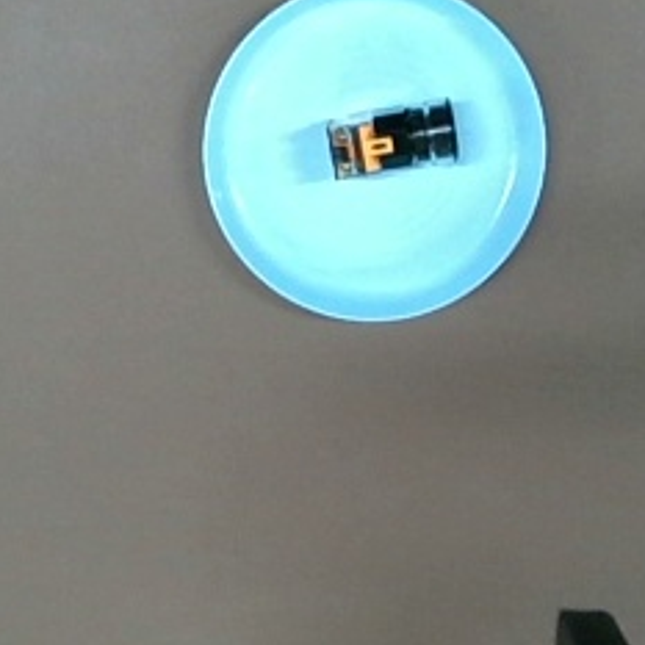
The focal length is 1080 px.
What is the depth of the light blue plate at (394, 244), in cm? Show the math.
Physical size ≈ 18.7 cm
Edge pixels: (254, 271), (497, 28)
Size in the image = √((497 − 254)² + (271 − 28)²) = 344 px
Distance from the camera = focal length × physical size ÷ size in the image = 1080 × 18.7 ÷ 344 = 58.7 cm
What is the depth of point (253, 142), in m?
0.593
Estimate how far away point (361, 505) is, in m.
0.631
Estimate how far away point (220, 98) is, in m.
0.582
